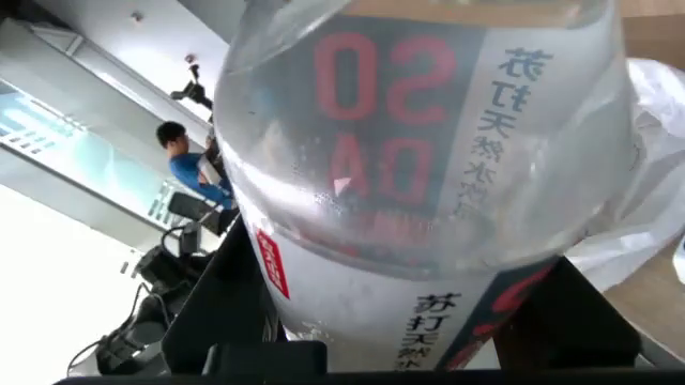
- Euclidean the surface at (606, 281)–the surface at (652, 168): 155 mm
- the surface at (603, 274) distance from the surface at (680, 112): 228 mm
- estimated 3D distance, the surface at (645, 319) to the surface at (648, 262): 74 mm
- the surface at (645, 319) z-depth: 400 mm
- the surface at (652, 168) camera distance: 435 mm
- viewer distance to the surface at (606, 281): 429 mm
